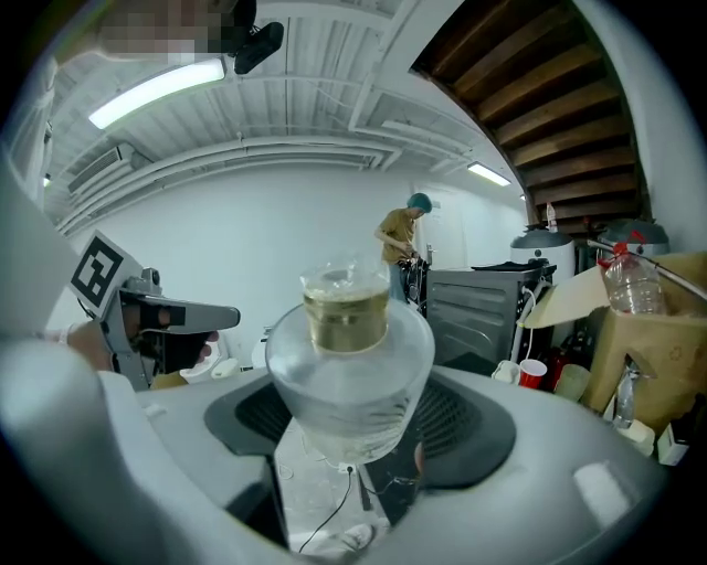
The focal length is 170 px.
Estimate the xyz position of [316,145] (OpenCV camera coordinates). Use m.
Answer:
(-0.404, -1.501, 1.539)

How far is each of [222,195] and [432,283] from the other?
2.36 m

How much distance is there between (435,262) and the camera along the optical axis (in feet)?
8.32

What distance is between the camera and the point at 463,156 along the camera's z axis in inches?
72.34

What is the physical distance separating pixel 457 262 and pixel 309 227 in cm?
253.4

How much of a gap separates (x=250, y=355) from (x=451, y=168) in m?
4.07

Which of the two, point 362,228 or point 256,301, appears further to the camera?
point 362,228

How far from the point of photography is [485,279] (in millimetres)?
569

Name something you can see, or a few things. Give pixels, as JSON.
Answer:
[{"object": "bottle", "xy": [349, 375]}]

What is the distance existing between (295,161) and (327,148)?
16.22 inches

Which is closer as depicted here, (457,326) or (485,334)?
(485,334)

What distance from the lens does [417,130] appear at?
1409 mm

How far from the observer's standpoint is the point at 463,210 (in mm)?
2730

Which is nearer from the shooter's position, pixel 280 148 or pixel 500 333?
pixel 500 333

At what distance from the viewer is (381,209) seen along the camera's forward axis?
221.0cm

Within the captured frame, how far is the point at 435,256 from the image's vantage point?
2537 mm

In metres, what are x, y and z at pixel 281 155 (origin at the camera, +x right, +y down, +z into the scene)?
(-0.845, -1.473, 1.609)

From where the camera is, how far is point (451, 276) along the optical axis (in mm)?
749
